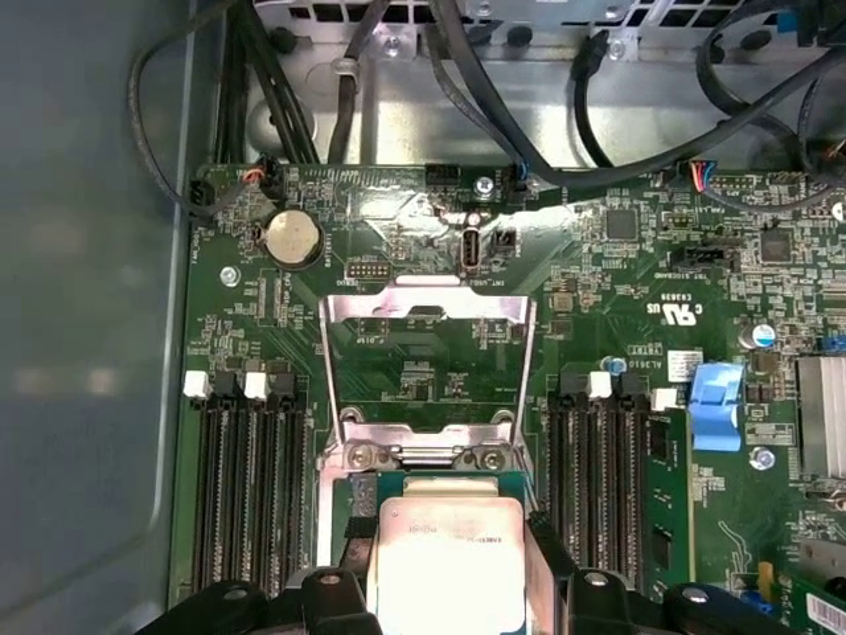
How wide does the blue connector at 715,390 measure?
=> Close to 17 mm.
wondering how long the blue connector at 715,390 is
=> around 30 mm
Please report the distance between the lens and the motherboard at 574,402.
=> Somewhere near 176 mm.
